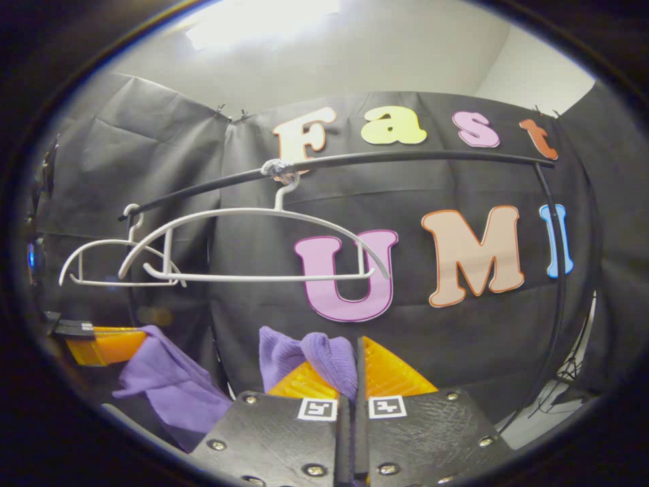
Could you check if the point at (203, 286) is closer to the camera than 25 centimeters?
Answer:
No
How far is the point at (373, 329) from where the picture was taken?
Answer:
56.0 centimeters
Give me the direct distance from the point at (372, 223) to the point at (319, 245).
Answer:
17.0 centimeters
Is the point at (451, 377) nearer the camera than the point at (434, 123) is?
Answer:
Yes
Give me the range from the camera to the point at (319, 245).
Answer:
63.5 centimeters
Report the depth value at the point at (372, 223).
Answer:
60.0 centimeters
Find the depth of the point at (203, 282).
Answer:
60.8 centimeters
